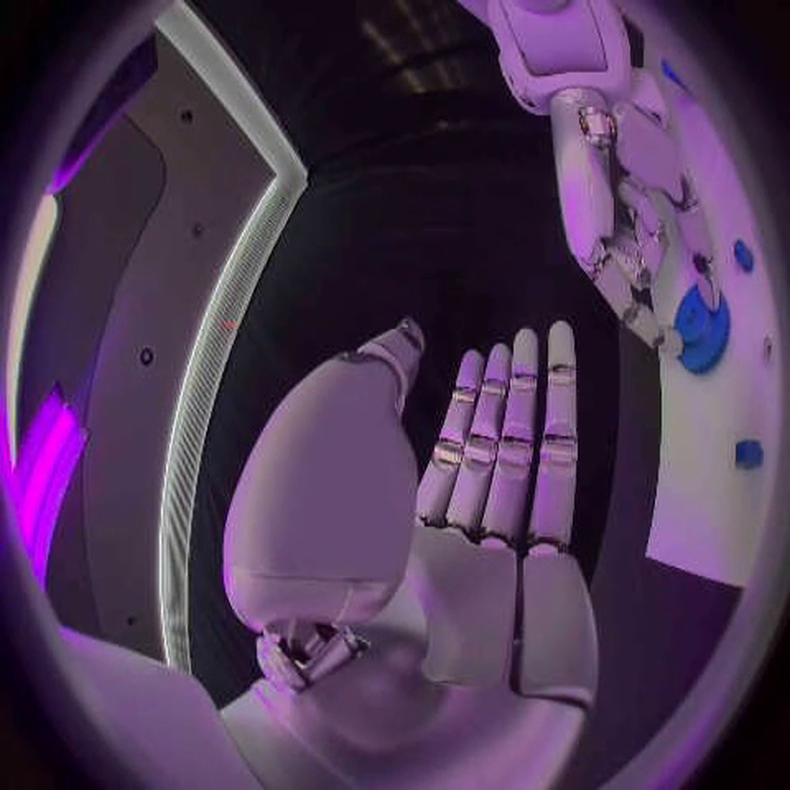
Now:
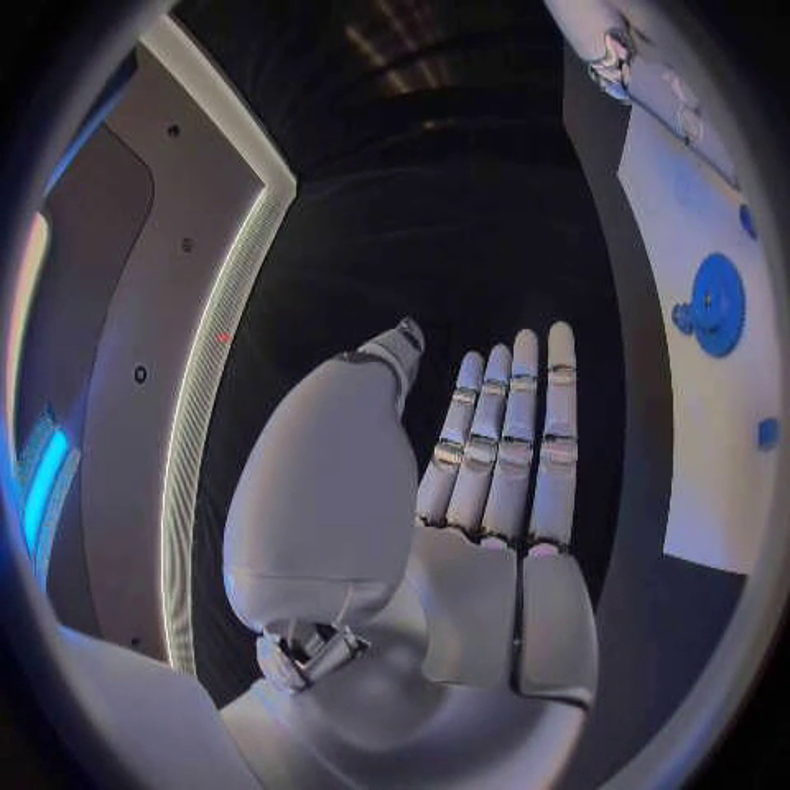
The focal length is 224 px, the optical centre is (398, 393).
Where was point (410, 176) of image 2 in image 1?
[421, 176]
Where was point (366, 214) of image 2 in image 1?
[376, 211]
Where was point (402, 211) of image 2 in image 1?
[412, 210]
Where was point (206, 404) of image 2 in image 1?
[210, 391]
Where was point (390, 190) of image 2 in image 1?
[401, 188]
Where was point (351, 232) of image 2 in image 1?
[360, 228]
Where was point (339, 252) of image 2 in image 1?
[348, 247]
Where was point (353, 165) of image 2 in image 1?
[364, 160]
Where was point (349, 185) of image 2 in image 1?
[360, 180]
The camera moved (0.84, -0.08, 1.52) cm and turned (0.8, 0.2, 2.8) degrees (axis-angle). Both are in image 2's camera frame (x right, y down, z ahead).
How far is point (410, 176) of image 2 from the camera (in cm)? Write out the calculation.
Same point in image 1: (421, 176)
Lens distortion: small
Without the rotation = (421, 176) rotated by (-0.8, -0.2, -2.8) degrees = (410, 181)
Parallax in y = 181 - 176 = 5 px, too small to triangulate
Depth ~ 82.4 cm
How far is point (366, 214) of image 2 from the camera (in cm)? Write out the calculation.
Same point in image 1: (376, 211)
Lens distortion: too large to triangulate
Depth ~ 84.5 cm
